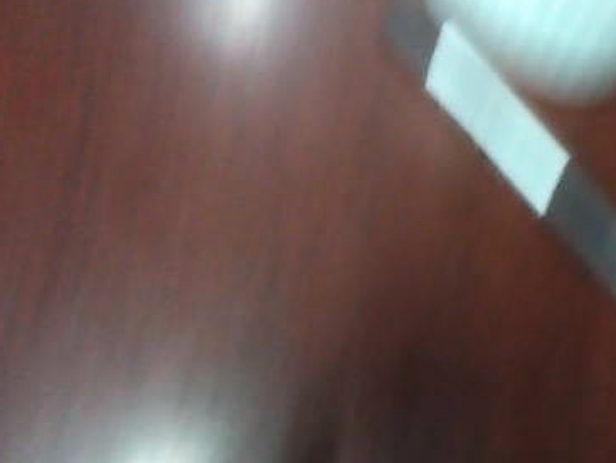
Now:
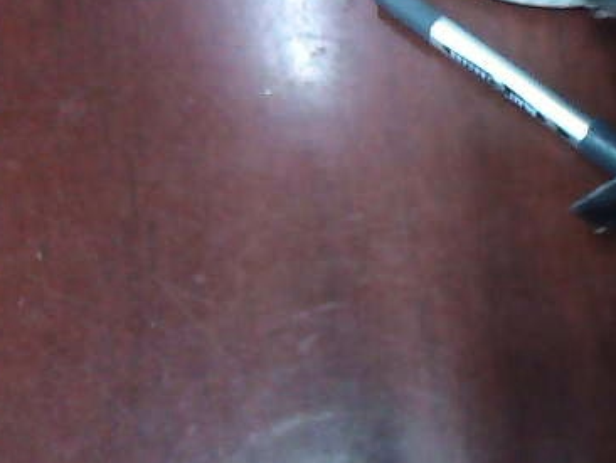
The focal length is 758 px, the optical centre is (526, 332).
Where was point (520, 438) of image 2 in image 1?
[435, 447]
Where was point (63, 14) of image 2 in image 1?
out of view
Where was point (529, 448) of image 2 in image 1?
[441, 459]
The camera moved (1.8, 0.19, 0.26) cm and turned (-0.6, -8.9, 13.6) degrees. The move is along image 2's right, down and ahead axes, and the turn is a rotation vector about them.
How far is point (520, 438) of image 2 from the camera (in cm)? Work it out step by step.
Same point in image 1: (435, 447)
Lens distortion: small
Without the rotation = (435, 447) rotated by (0.6, 8.9, -13.6) degrees = (581, 443)
Disparity in x = 581 - 520 = 61 px
Pixels from centre = 581 - 526 = 55 px
Depth = (focal length * move right - pixels from centre * move ahead) / disparity = (758 * 1.8 - 55 * 0.26) / 61 = (1364.4 - 14.3) / 61 = 1350.1 / 61 = 22.1 cm
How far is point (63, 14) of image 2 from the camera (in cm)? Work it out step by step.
Same point in image 1: out of view, so can't triangulate
Estimated depth: about 23.2 cm
